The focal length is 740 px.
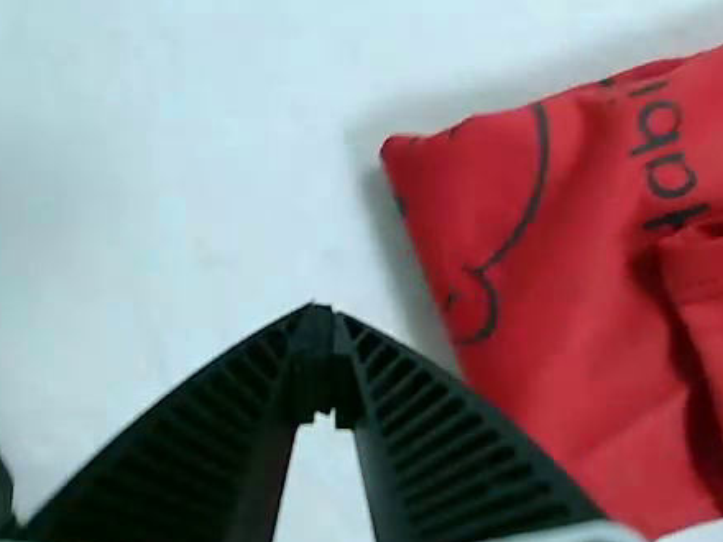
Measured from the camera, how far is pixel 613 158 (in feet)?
0.671

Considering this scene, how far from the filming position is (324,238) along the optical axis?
24.3 cm

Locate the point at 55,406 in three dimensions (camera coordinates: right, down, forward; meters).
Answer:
(-0.103, 0.045, 0.255)

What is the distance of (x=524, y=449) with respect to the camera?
94 mm

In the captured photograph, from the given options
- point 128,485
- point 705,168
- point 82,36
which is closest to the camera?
point 128,485

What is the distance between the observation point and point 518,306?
216 mm

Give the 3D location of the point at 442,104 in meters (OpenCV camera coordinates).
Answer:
(0.026, -0.053, 0.235)

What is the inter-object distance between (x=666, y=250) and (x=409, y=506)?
147 mm

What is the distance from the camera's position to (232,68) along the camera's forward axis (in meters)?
0.236

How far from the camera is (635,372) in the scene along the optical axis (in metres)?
0.220

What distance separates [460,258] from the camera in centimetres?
21.8

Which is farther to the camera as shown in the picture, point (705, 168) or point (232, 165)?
point (232, 165)

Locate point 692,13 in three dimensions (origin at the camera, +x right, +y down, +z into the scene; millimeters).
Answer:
(103, -80, 227)

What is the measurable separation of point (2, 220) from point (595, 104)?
0.191 meters

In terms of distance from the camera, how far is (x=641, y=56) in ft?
0.753

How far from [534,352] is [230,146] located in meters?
0.115

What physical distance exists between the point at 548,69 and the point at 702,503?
5.56 inches

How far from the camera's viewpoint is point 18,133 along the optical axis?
242 millimetres

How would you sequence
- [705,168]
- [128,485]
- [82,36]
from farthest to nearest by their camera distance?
[82,36] > [705,168] > [128,485]

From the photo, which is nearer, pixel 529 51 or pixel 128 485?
pixel 128 485

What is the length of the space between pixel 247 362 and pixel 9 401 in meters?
0.178

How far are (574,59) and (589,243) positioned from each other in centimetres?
6.3
